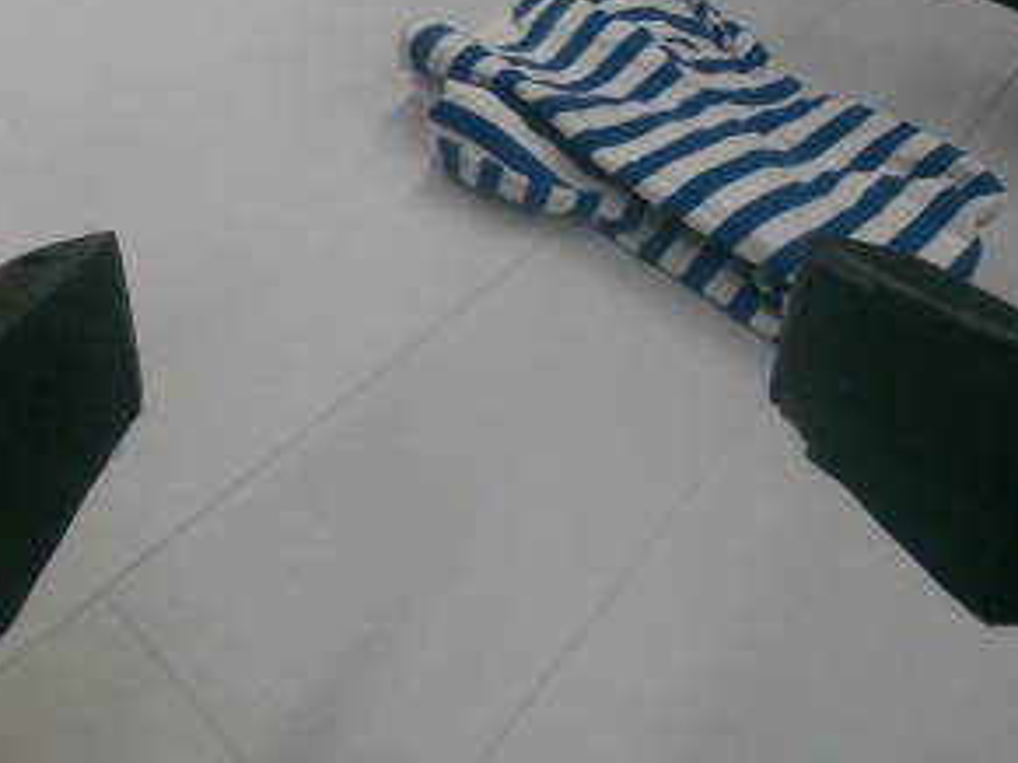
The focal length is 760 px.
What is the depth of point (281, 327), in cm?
23.9
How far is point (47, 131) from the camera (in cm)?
27.9
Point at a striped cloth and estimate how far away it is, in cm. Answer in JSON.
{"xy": [620, 117], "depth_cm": 27.6}
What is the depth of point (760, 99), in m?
0.303
